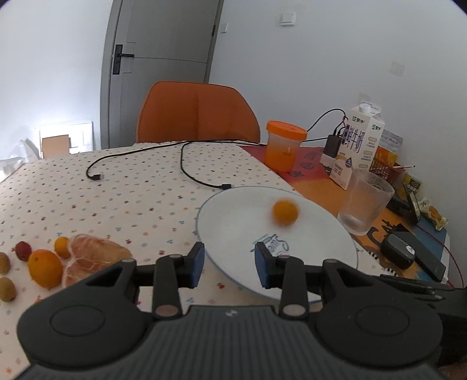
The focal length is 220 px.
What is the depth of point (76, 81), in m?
1.109
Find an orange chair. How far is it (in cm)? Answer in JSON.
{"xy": [198, 114], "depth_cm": 78.1}
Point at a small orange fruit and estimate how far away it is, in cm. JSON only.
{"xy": [285, 212], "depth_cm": 29.4}
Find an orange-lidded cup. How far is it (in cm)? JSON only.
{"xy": [285, 146], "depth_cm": 48.7}
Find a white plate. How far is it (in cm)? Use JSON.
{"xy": [233, 222], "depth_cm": 29.3}
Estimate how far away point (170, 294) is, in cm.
6.8
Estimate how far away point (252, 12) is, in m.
1.056
